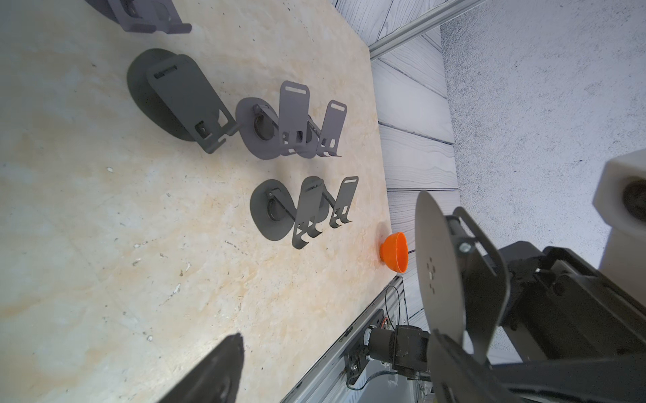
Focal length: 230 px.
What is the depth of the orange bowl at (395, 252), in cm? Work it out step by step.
Physical size ~ 9.7 cm
Edge pixels: (393, 270), (394, 233)
Size in pixels = sqrt((394 - 393)**2 + (270 - 233)**2) = 37 px
Depth = focal length * physical size / size in pixels = 230 * 9.7 / 37 = 60.3 cm
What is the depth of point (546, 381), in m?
0.095
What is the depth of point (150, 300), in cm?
20.4
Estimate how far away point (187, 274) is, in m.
0.231
